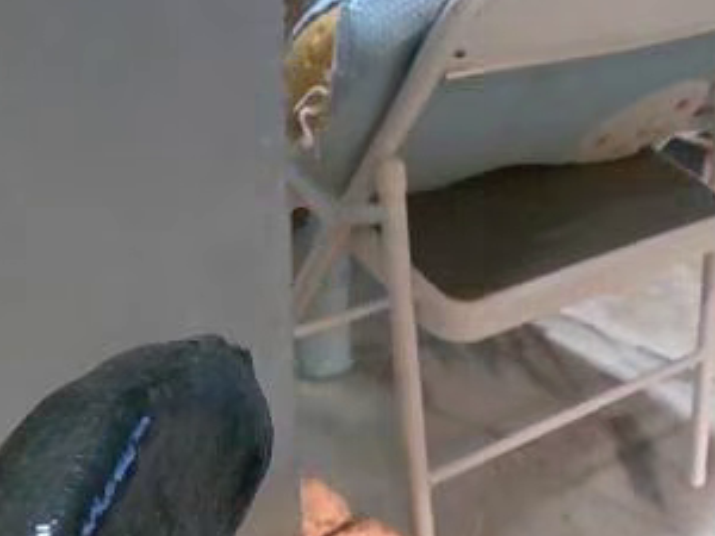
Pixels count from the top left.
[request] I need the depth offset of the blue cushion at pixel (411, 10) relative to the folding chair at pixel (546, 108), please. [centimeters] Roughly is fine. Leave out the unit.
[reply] -17
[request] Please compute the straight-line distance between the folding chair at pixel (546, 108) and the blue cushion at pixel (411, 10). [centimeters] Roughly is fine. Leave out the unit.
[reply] 22
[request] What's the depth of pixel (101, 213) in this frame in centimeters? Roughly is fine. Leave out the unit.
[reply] 49
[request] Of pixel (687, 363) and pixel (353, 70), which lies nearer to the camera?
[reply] pixel (353, 70)
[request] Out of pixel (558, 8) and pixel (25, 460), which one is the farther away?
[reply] pixel (558, 8)
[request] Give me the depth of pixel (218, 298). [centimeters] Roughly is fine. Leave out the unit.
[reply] 59
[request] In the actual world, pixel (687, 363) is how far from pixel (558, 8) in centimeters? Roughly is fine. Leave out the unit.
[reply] 53
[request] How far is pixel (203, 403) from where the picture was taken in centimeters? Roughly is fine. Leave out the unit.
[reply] 9
